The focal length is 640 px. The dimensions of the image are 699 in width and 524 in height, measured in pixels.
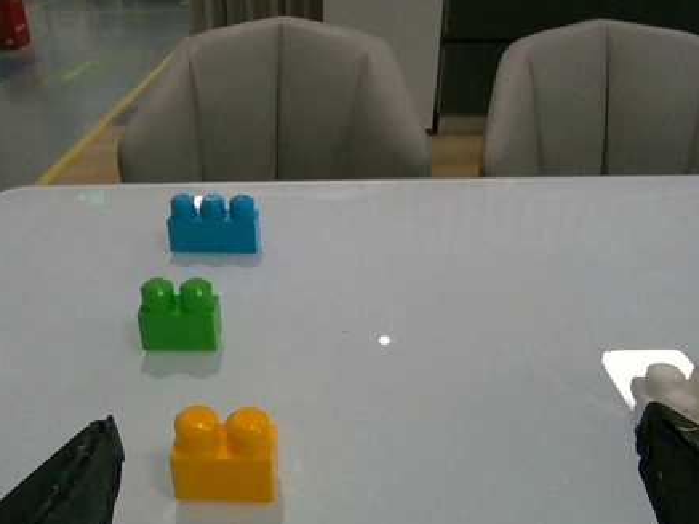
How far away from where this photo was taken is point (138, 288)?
0.623 m

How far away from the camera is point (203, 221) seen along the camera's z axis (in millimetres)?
673

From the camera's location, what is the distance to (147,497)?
0.398 m

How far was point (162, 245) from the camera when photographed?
706mm

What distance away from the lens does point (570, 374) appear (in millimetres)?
525

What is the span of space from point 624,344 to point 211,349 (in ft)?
1.159

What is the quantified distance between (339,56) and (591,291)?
0.560m

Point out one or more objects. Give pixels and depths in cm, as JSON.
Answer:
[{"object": "yellow block", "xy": [223, 454], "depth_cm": 37.9}]

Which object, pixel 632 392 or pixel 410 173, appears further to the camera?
pixel 410 173

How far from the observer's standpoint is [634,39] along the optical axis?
105.2 centimetres

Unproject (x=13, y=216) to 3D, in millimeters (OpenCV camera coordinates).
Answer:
(-421, -57, 769)

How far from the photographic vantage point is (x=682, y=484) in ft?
0.296

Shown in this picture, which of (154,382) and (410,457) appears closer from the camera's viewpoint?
(410,457)

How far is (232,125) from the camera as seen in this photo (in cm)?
102.0

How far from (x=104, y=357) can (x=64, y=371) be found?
0.034m

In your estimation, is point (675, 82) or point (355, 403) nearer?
point (355, 403)

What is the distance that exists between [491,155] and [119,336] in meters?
0.677

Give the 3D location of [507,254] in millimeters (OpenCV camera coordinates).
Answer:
(171, -8, 710)
